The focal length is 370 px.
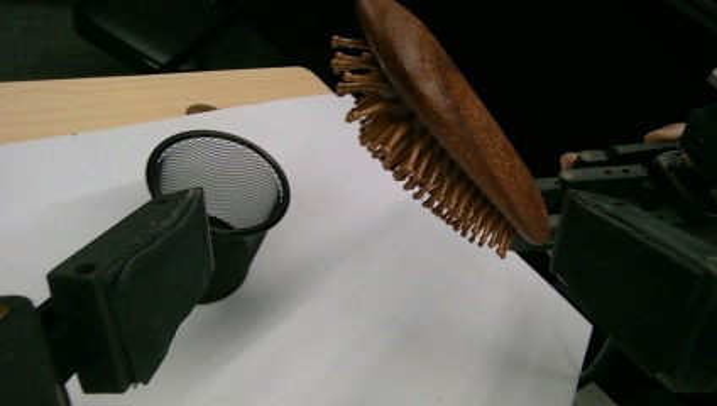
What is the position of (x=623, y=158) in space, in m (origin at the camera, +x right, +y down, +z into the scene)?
(0.163, -0.028, 0.225)

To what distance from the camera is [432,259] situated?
17.18 inches

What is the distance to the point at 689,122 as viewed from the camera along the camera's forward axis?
0.655 feet

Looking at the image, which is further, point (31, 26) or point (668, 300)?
point (31, 26)

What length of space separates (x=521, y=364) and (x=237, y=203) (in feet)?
1.11

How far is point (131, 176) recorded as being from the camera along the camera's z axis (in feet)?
1.05

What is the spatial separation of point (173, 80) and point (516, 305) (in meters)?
0.52

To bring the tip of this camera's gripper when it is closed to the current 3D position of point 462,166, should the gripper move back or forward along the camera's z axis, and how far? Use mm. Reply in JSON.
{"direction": "forward", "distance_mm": 20}

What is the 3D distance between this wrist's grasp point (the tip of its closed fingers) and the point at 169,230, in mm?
55

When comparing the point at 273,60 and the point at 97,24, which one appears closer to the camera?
the point at 97,24

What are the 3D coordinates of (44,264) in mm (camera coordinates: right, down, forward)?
(-212, 42, 246)

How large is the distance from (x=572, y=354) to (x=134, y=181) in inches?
20.26

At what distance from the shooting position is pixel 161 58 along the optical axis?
78.7 cm

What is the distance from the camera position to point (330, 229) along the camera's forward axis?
39.0cm

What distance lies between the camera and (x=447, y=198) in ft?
0.47

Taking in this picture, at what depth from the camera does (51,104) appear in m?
0.35

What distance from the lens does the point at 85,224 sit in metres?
0.28

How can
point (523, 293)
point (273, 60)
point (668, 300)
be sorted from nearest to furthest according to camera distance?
point (668, 300) < point (523, 293) < point (273, 60)

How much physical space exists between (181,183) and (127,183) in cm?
8.6

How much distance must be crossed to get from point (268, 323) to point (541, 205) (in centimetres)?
22.2

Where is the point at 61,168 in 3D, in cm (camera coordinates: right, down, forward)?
(-24.0, -2.8, 29.5)

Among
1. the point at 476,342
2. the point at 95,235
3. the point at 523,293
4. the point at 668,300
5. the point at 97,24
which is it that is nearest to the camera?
the point at 668,300

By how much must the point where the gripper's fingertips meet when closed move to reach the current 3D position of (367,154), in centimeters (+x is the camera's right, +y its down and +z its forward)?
(0.8, -6.3, 40.6)

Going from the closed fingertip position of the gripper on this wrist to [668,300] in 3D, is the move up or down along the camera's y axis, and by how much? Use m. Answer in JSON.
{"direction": "down", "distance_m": 0.022}

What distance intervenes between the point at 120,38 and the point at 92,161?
2.048 ft

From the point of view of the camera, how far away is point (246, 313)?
28.9cm
